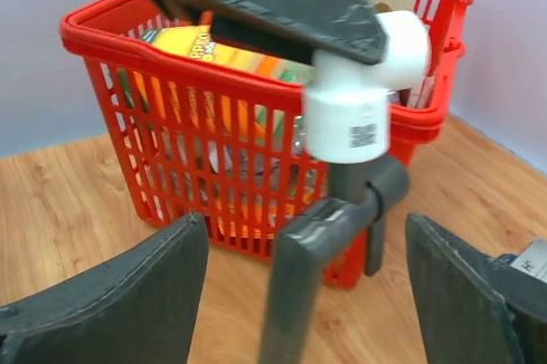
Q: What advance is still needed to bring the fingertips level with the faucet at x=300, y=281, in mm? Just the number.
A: 10
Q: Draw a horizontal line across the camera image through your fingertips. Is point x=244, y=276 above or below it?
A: below
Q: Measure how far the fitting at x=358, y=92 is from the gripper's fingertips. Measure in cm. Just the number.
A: 6.8
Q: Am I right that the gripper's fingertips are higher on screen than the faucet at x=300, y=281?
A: yes
